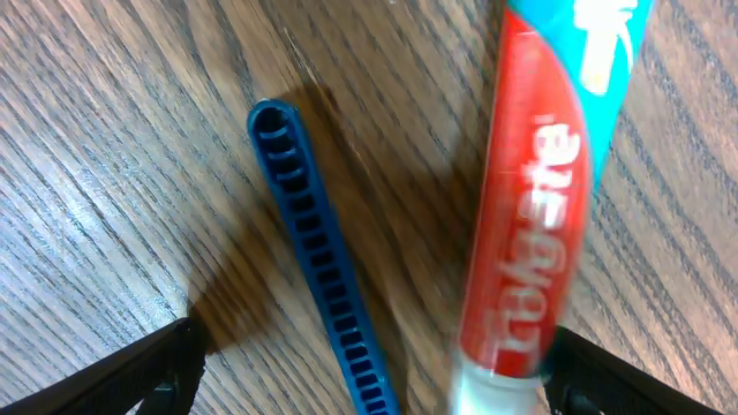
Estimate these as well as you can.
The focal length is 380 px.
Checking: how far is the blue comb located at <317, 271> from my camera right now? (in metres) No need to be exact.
0.08 m.
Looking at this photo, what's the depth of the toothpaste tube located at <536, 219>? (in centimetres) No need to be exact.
8 cm.
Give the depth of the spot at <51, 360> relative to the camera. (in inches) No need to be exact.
4 in.
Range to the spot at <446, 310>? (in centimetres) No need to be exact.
10 cm.
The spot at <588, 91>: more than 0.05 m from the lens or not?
Yep.
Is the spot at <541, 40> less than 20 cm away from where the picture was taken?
Yep.
